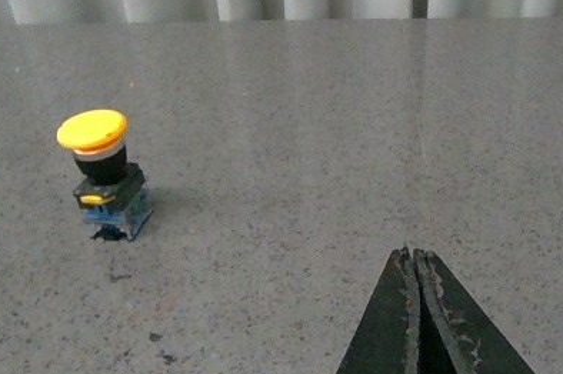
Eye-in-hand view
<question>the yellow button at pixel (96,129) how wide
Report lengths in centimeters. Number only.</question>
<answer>3.7</answer>
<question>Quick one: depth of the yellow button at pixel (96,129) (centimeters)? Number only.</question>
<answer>32.6</answer>
